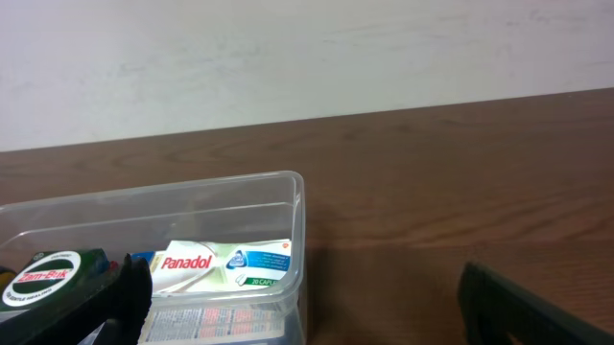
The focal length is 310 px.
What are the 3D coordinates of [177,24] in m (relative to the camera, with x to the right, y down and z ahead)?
(-0.222, -0.259, 0.545)

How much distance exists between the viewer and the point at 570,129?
0.45 meters

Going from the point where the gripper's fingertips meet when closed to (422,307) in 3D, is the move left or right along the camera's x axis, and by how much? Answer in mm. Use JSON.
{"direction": "right", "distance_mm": 99}

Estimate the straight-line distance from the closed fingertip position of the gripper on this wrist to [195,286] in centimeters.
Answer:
17.4

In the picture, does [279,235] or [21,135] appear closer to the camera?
[279,235]

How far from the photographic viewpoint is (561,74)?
526 mm

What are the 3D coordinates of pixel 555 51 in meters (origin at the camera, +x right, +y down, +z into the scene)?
(0.415, -0.198, 0.508)

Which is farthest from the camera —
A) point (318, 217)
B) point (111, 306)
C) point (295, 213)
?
point (318, 217)

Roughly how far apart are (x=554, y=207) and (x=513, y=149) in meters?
0.12

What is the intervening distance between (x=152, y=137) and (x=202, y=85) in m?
0.17

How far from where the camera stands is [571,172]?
370 mm

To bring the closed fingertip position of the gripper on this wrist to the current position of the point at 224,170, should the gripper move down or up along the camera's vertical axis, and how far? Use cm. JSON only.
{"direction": "up", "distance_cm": 3.7}

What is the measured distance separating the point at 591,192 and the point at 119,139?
80.7 cm

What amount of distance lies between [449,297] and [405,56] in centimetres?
41.4

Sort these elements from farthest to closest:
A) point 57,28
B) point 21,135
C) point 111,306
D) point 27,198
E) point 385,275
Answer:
point 21,135
point 57,28
point 27,198
point 385,275
point 111,306

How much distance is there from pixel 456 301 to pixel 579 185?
0.23m

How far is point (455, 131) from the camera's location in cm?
49.4

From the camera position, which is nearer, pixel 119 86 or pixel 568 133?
pixel 568 133

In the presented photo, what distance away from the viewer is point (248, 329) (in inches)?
8.91

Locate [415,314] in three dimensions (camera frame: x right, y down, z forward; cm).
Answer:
(9.1, 11.8, 25.3)

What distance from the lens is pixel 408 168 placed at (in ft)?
1.41

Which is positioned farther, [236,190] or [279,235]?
[279,235]

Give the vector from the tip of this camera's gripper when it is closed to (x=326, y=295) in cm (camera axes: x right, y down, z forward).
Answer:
(2.1, 7.8, 18.6)

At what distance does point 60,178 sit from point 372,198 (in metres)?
0.56

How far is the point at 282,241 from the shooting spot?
263 mm

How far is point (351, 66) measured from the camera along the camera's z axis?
55.3cm

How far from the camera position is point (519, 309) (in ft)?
0.22
